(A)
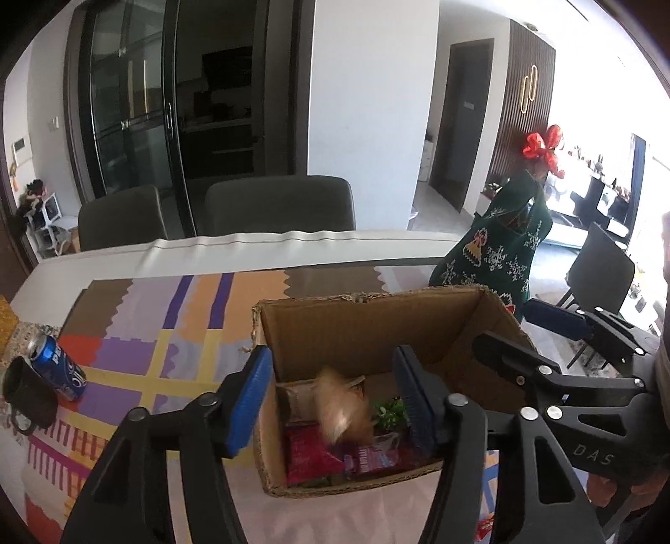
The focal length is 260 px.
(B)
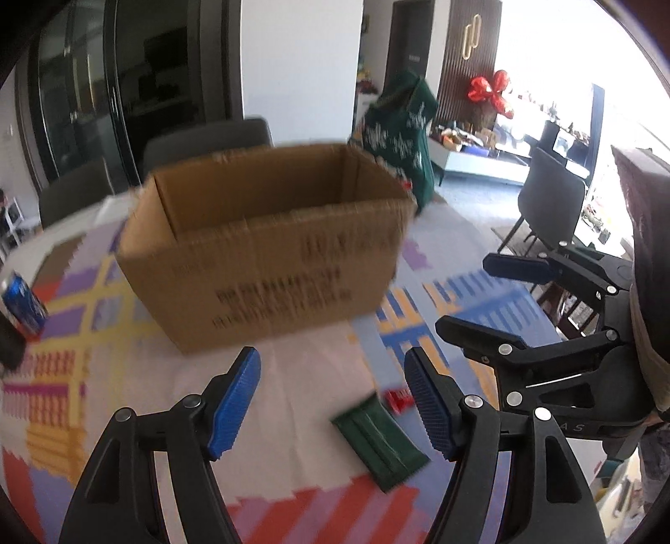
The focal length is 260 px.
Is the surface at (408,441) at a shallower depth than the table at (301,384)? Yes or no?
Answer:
Yes.
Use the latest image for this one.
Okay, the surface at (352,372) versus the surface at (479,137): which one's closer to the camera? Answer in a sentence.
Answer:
When the surface at (352,372) and the surface at (479,137) are compared by distance to the camera, the closer is the surface at (352,372).
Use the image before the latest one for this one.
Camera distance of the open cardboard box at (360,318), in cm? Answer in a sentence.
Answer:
From where the picture was taken, the open cardboard box at (360,318) is about 23 cm away.
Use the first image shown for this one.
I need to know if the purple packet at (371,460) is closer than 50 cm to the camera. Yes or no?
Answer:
Yes.
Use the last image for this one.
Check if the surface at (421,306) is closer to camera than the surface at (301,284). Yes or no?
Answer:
No.
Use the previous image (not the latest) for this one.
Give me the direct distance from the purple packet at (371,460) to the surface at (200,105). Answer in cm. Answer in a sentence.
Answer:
A straight line from the purple packet at (371,460) to the surface at (200,105) would be 381 cm long.
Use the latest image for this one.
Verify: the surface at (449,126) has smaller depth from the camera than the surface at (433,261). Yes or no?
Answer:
No.
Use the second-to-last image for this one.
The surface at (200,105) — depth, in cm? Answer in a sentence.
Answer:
From the lens, the surface at (200,105) is about 254 cm away.
